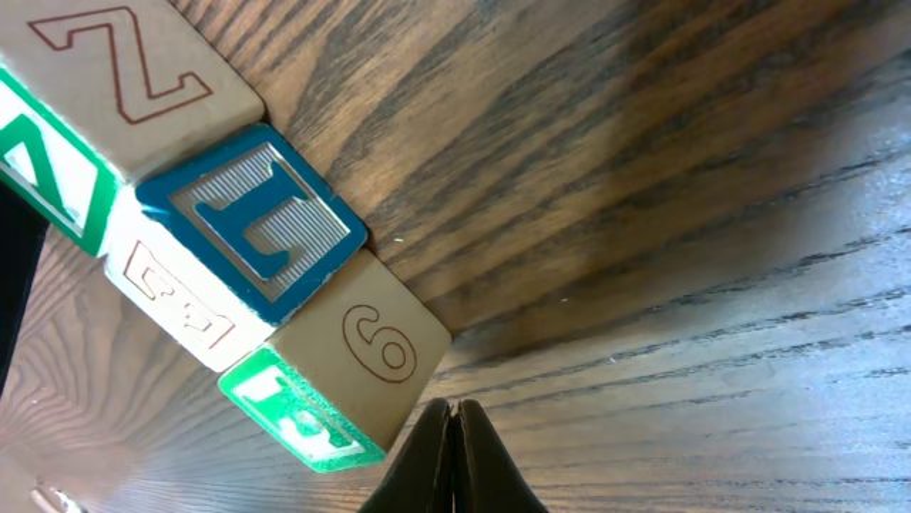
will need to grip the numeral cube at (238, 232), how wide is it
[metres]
Roughly 0.029 meters.
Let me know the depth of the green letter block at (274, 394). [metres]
It's 0.084 meters away.
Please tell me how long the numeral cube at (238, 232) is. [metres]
About 0.040 meters.
